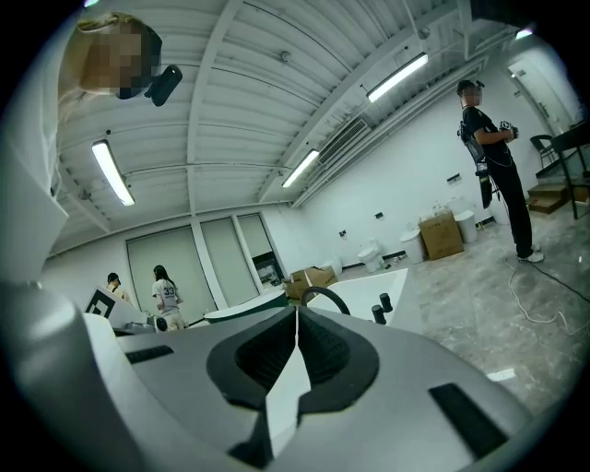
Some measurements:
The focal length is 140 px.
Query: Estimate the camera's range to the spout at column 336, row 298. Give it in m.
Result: 0.391
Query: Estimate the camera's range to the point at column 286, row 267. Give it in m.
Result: 3.719
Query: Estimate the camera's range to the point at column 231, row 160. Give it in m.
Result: 2.151
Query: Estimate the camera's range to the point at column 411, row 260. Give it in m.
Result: 2.063
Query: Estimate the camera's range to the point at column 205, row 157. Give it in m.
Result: 1.789
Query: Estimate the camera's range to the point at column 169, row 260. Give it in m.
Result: 2.316
